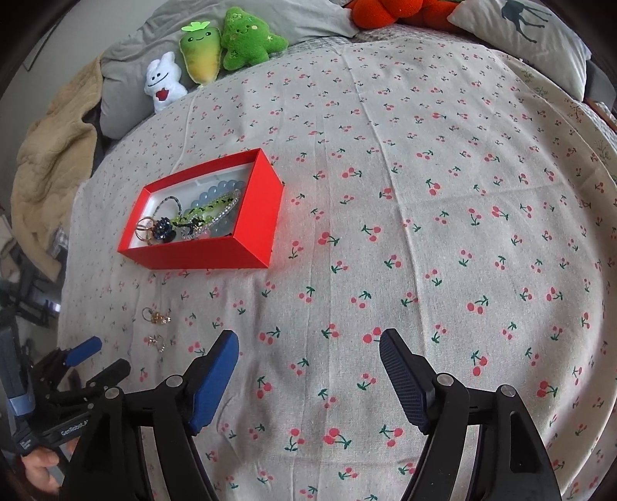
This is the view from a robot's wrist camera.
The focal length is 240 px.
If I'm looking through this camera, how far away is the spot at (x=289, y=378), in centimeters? It's roughly 15.9 cm from the lens.
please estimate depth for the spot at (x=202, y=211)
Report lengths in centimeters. It's roughly 19.8 cm from the lens.
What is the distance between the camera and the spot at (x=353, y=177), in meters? The camera is 0.212 m from the spot at (x=353, y=177).
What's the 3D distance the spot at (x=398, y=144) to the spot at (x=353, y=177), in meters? About 0.067 m, straight-line.
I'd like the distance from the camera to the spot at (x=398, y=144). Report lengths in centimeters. 21.0 cm or so.
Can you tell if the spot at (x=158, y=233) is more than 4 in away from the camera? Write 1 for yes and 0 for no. 1
